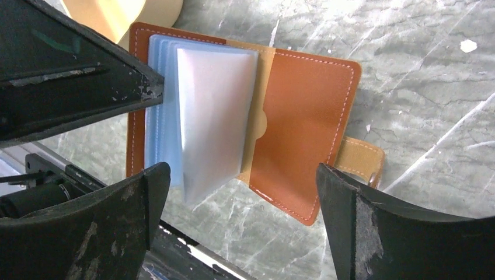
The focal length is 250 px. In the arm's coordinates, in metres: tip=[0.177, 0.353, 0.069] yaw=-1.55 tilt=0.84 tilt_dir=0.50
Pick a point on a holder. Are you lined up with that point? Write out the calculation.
Holder: at (304, 116)
Where the gripper would land if lowered vertically: (265, 159)
Offset right in the picture ≈ 0.029 m
Offset up in the picture ≈ 0.031 m
Picture right, in the arm's axes = (cos(yaw), sin(yaw)) = (cos(-1.55), sin(-1.55)) = (0.021, -1.000)
Picture up, in the arm's axes = (-sin(yaw), cos(yaw)) = (1.000, 0.021)
Move = offset right × picture right + offset up × picture up = 0.029 × (0.021, -1.000) + 0.031 × (1.000, 0.021) = (0.032, -0.028) m
Goal = tip + move = (0.177, 0.353) + (0.032, -0.028) = (0.209, 0.325) m
Distance to move = √(0.032² + (-0.028)²) = 0.043 m
Lined up (within 0.02 m)? 0.043 ≥ 0.02, so no
